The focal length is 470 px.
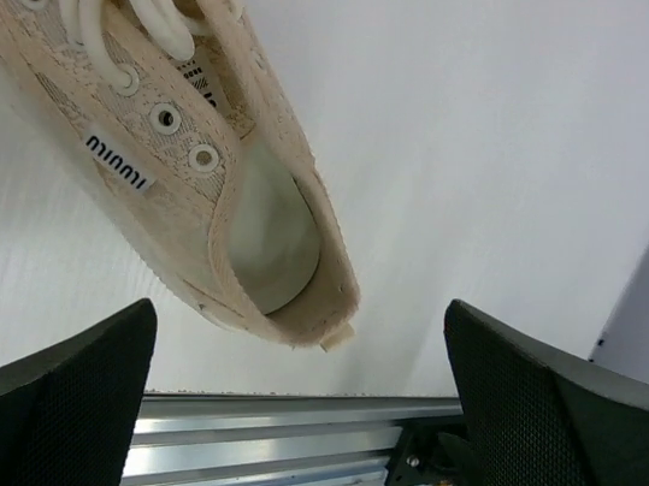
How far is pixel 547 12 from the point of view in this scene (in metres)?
0.335

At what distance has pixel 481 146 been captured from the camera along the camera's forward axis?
34.3 cm

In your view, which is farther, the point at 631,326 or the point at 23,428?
the point at 631,326

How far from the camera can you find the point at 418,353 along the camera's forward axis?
38.6 centimetres

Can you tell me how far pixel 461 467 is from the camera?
40.0 cm

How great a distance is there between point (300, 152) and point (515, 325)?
36.9 cm

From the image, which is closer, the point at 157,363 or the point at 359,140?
the point at 157,363

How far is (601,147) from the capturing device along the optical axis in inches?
17.28

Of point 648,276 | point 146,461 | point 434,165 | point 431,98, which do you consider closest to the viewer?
point 146,461

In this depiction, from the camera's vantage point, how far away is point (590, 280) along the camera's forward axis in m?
0.524

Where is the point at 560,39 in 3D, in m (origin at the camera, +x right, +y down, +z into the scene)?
(0.172, -0.149, 0.353)

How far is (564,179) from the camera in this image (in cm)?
42.1

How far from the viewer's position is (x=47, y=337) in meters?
0.215

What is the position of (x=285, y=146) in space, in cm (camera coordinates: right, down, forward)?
(-1.4, -3.4, 16.7)

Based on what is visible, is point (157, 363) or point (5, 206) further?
point (157, 363)

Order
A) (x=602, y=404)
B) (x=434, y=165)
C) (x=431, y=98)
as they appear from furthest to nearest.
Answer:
(x=434, y=165)
(x=431, y=98)
(x=602, y=404)

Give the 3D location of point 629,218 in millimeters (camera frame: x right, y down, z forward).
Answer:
(332, -27, 523)

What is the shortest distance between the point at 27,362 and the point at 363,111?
0.222 m

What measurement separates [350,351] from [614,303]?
414 millimetres

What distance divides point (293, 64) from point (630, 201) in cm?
43.8

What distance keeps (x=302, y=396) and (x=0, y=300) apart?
197mm

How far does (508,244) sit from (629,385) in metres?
0.337

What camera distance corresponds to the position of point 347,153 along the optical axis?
278 mm
